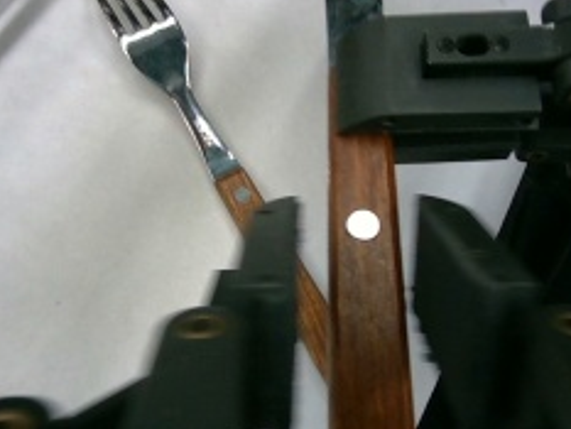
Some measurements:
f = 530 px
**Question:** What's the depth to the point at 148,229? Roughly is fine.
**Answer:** 209 millimeters

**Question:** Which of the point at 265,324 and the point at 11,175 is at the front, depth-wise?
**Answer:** the point at 265,324

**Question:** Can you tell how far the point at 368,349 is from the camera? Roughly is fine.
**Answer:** 86 millimeters

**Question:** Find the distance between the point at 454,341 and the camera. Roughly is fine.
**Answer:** 86 millimeters

